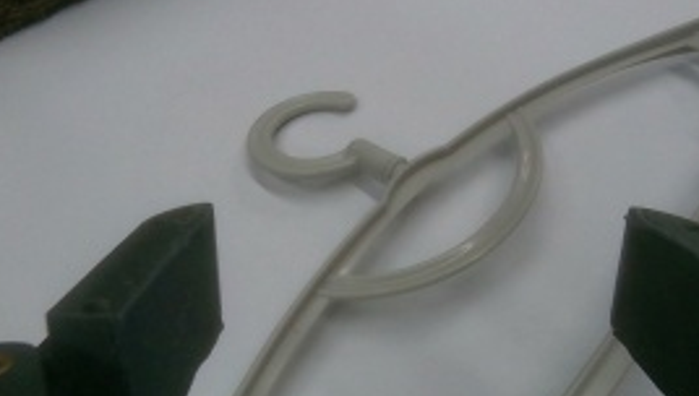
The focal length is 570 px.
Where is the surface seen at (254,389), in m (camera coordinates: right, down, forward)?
(-0.030, 0.061, 0.182)

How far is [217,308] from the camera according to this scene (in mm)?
96

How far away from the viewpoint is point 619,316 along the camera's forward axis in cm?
9.7

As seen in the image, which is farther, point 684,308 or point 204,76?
point 204,76

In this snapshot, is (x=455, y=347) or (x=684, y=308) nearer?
(x=684, y=308)

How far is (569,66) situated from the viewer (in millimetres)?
283

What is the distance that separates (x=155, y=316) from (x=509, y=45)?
268 millimetres

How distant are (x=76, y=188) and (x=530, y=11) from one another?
0.836 feet

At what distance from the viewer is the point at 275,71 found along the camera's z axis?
30.5 cm

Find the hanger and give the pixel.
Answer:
[491, 191]

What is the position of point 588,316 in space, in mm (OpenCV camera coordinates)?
(85, 42, 198)

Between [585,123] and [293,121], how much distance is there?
138mm

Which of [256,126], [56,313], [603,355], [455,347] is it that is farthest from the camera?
[256,126]

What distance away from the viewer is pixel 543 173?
241 millimetres

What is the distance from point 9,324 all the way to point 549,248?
0.211 metres

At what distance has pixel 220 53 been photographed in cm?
32.1

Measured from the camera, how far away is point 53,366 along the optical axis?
0.223 ft

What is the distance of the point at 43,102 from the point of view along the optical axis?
309 mm
